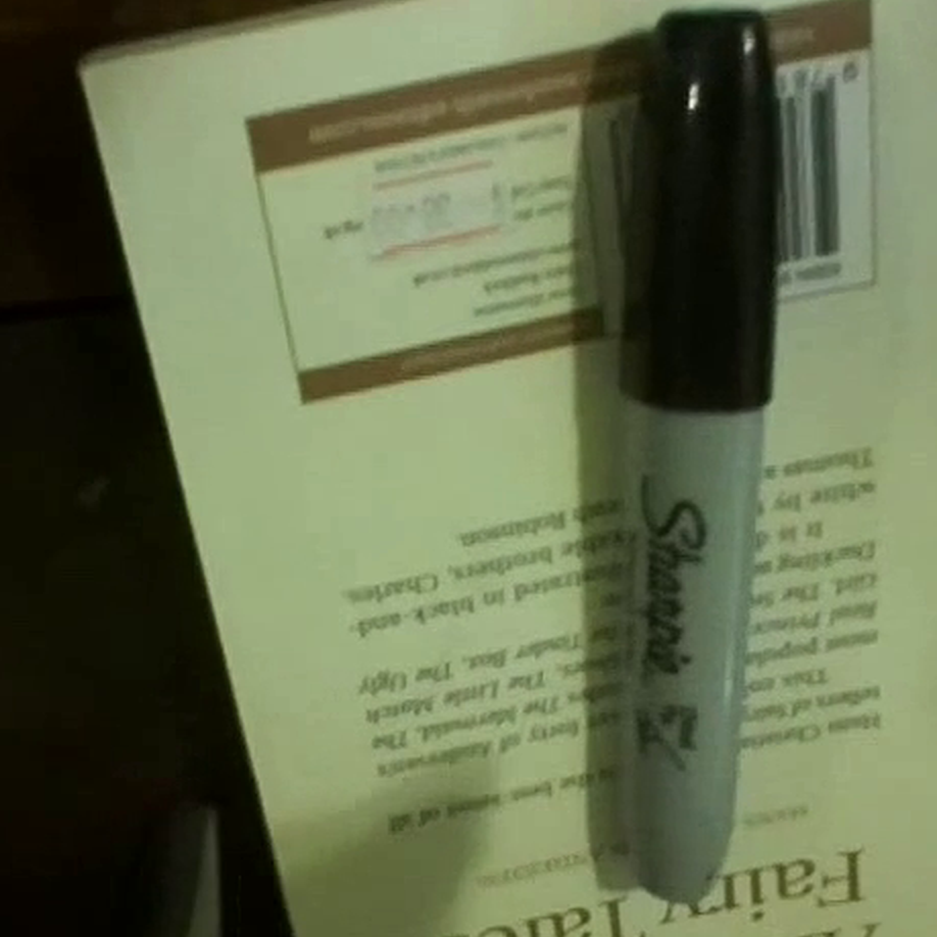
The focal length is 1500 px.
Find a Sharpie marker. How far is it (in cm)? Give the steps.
Location: (701, 460)
Edge pixels: (631, 455), (762, 458)
Span in the image = sqrt((762 - 631)^2 + (458 - 455)^2) = 131 px
True span: about 1.8 cm
Depth = focal length * true span / span in the image = 1500 * 1.8 / 131 = 20.6 cm
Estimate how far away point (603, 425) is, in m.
0.224
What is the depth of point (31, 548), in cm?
24.4
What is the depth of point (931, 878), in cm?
27.0
